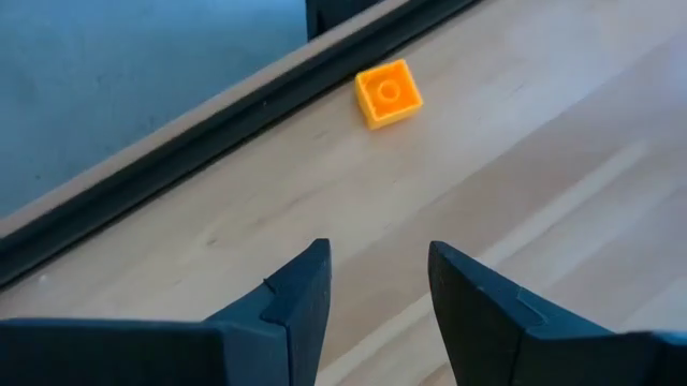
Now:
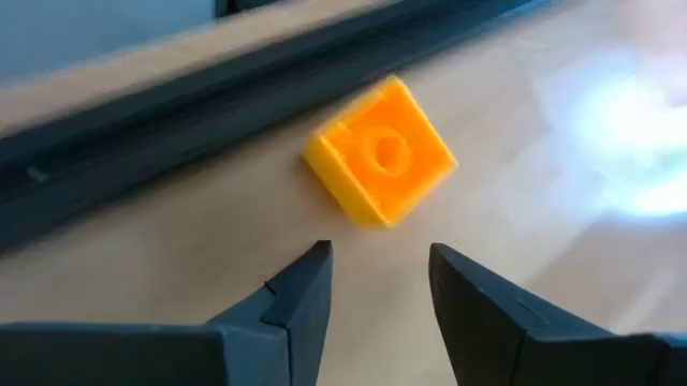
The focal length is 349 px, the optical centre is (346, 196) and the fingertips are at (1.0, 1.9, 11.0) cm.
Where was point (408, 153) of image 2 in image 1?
[399, 91]
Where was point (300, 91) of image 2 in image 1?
[346, 68]
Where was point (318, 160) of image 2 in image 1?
[358, 96]
